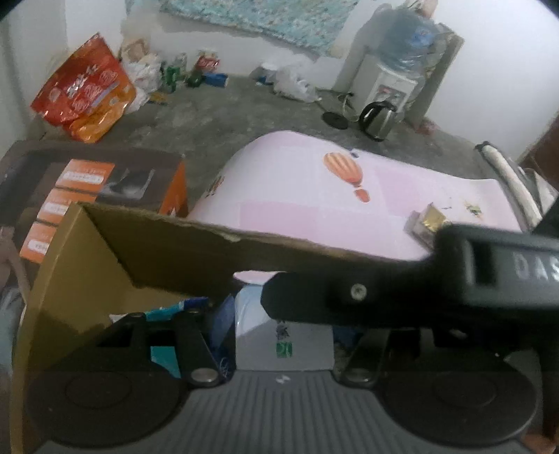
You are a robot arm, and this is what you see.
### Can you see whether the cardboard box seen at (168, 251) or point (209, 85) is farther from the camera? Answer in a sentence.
Of the cardboard box seen at (168, 251) and point (209, 85), the more remote from the camera is point (209, 85).

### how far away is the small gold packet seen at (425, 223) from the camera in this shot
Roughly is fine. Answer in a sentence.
In camera coordinates, the small gold packet seen at (425, 223) has a depth of 303 mm.

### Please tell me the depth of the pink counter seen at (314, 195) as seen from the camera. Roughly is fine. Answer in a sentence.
Relative to the camera, the pink counter seen at (314, 195) sits at a depth of 316 mm.

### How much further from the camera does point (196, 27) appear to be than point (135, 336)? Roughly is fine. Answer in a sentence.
In this image, point (196, 27) is behind point (135, 336) by roughly 1040 mm.

